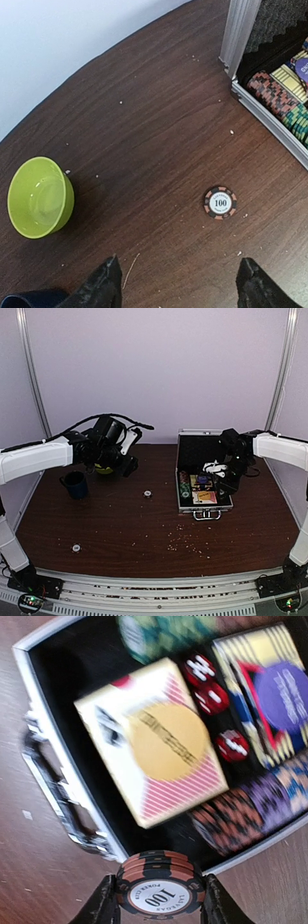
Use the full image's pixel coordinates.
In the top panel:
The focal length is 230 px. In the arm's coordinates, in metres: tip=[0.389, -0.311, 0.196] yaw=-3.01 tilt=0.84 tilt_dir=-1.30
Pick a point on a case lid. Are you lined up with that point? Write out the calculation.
Case lid: at (292, 10)
Where the gripper would land if lowered straight down: (201, 253)
Gap right in the picture ≈ 0.152 m
Gap up in the picture ≈ 0.295 m
Picture right, in the arm's axes = (cos(yaw), sin(yaw)) = (cos(-3.01), sin(-3.01)) = (-0.991, -0.131)
Picture up, in the arm's axes = (-sin(yaw), cos(yaw)) = (0.131, -0.991)
Move = gap right × picture right + gap up × picture up = 0.152 × (-0.991, -0.131) + 0.295 × (0.131, -0.991) = (-0.112, -0.312) m
Target = tip + move = (0.389, -0.311) + (-0.112, -0.312) = (0.277, -0.623) m
Length of the move = √((-0.112)² + (-0.312)²) = 0.331 m
Lined up (within 0.02 m)? 0.331 ≥ 0.02, so no
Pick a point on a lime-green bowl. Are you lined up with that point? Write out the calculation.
Lime-green bowl: at (40, 196)
Where the gripper would land if lowered straight down: (201, 253)
Gap right in the picture ≈ -0.240 m
Gap up in the picture ≈ 0.067 m
Picture right, in the arm's axes = (cos(yaw), sin(yaw)) = (cos(-3.01), sin(-3.01)) = (-0.991, -0.131)
Picture up, in the arm's axes = (-sin(yaw), cos(yaw)) = (0.131, -0.991)
Move = gap right × picture right + gap up × picture up = -0.240 × (-0.991, -0.131) + 0.067 × (0.131, -0.991) = (0.247, -0.035) m
Target = tip + move = (0.389, -0.311) + (0.247, -0.035) = (0.636, -0.346) m
Length of the move = √(0.247² + (-0.035)²) = 0.249 m
Lined up (within 0.02 m)? 0.249 ≥ 0.02, so no
